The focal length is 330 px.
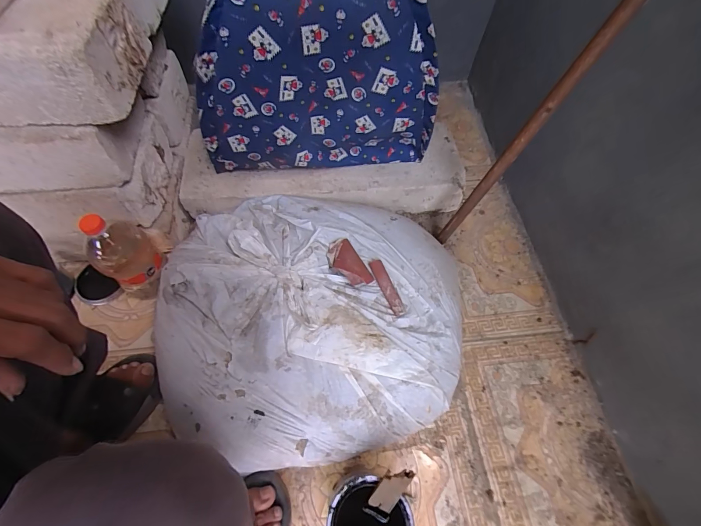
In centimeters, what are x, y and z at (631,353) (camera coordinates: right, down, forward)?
(43.8, 14.1, 51.4)

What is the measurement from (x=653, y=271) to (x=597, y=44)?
1.038 feet

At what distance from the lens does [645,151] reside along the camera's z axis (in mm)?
483

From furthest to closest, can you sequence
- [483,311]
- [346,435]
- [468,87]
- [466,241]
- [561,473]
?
[468,87]
[466,241]
[483,311]
[561,473]
[346,435]

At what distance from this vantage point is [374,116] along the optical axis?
564 millimetres

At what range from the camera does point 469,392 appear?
58.5cm

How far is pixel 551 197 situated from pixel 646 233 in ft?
0.755

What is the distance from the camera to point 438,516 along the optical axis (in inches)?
19.55

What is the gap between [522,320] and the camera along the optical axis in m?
0.654

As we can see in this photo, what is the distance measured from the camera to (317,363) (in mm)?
495

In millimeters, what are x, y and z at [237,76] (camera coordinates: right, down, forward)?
(-161, -266, 468)

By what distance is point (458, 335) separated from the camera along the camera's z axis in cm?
54.0

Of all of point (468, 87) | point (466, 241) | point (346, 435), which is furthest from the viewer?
point (468, 87)

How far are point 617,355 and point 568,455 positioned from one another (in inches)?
7.18

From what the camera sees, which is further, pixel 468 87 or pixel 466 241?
pixel 468 87

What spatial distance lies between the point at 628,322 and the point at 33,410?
0.760 meters

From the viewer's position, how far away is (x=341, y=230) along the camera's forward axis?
0.592 metres

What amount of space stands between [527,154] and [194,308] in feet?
2.481

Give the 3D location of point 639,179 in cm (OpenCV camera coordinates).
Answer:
(42.9, -12.4, 48.9)

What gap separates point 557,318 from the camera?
655 millimetres

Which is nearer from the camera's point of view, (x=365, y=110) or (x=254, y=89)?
(x=254, y=89)

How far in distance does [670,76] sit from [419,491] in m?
0.700
